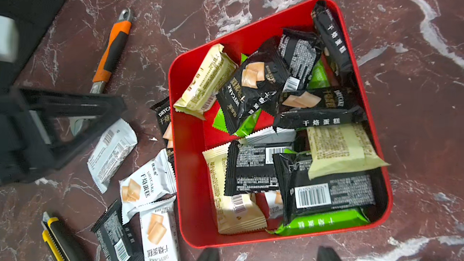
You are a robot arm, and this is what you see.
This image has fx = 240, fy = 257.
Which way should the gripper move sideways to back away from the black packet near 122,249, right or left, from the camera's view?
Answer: right
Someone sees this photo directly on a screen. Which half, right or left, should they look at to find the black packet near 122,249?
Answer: left
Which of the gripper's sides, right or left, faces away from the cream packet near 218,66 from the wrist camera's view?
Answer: right
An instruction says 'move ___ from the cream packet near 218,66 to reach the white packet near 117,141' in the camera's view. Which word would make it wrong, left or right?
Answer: right
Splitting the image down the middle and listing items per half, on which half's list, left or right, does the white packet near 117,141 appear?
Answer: left
